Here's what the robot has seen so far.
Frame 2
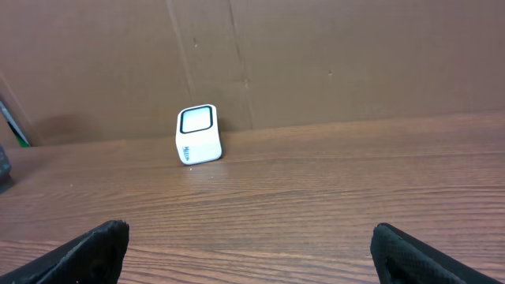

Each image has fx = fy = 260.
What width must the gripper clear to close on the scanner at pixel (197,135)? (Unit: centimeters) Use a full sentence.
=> A gripper closing on the scanner at pixel (197,135) needs an opening of about 9.2 centimeters.
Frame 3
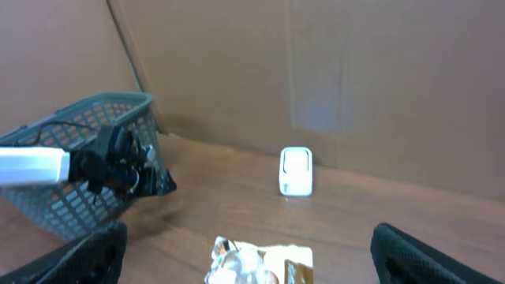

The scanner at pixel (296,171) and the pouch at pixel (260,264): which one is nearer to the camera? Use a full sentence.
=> The nearer to the camera, of the scanner at pixel (296,171) and the pouch at pixel (260,264), is the pouch.
